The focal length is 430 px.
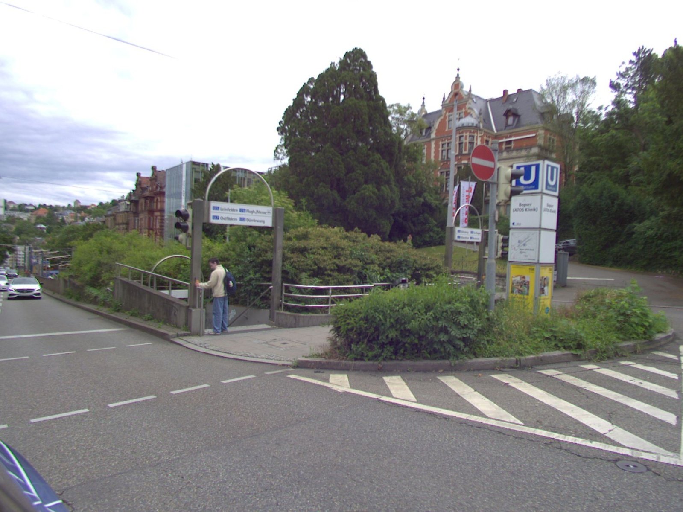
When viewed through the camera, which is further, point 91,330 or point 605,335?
point 91,330

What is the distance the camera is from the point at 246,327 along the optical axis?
1256cm

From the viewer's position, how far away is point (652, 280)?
25456 millimetres

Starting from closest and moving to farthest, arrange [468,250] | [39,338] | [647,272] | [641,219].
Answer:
[39,338] < [647,272] < [641,219] < [468,250]

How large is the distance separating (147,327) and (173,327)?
876 millimetres

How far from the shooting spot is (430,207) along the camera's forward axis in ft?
140

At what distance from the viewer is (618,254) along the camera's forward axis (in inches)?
1221

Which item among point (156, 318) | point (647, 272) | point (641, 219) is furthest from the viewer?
point (641, 219)

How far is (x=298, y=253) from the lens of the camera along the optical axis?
12.1 meters

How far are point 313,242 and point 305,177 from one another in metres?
28.6

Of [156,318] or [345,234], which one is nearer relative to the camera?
[156,318]

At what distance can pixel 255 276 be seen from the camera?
40.5 feet

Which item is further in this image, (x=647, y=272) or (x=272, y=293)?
(x=647, y=272)

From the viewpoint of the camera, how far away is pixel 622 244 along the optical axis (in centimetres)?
3102

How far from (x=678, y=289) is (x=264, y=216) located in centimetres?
2397

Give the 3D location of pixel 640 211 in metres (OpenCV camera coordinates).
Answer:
(21.92, -3.16, 30.43)

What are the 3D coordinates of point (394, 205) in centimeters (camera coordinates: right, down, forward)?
(454, -426, 3637)

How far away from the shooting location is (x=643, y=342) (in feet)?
23.4

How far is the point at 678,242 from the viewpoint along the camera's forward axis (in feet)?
89.3

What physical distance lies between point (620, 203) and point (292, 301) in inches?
1136

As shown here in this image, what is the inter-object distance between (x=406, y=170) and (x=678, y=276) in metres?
24.1

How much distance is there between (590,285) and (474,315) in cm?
770

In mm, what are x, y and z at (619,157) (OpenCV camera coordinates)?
(25814, -8922, 38695)
